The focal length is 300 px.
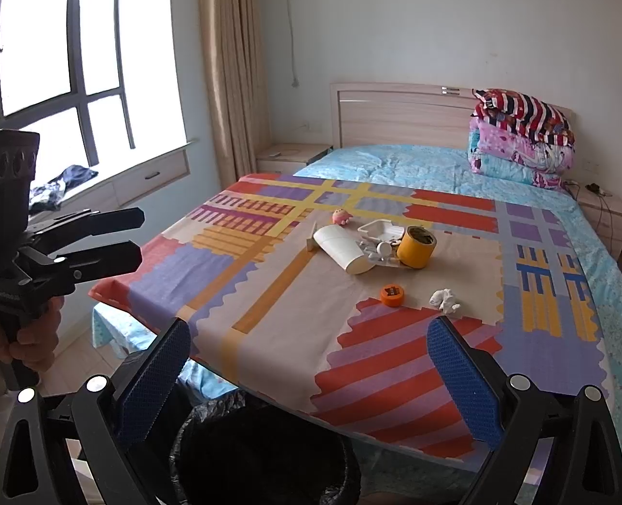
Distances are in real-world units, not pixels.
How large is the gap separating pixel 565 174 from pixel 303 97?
5.663 ft

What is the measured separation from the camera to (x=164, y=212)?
1565 millimetres

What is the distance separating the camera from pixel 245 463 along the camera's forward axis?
0.370m

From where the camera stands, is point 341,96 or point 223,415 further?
point 341,96

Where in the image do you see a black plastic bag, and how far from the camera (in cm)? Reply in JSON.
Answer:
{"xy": [261, 477], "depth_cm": 37.2}

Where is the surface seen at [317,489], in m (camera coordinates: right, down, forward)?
(0.008, 0.361, 0.347)

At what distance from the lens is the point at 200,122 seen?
160.5 cm

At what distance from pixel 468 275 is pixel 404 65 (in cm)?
168.9

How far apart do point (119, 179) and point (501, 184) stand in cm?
190.0

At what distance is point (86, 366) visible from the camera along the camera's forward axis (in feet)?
3.352

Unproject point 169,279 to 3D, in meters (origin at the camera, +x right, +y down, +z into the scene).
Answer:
(-0.211, 0.041, 0.407)

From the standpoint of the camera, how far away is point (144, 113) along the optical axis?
64.21 inches

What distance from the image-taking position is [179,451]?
297mm

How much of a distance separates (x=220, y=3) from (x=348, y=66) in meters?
0.922

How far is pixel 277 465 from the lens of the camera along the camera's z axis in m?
0.387

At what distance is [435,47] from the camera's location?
4.498 ft

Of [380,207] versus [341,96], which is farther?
[341,96]

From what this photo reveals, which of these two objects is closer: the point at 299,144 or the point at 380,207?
the point at 380,207
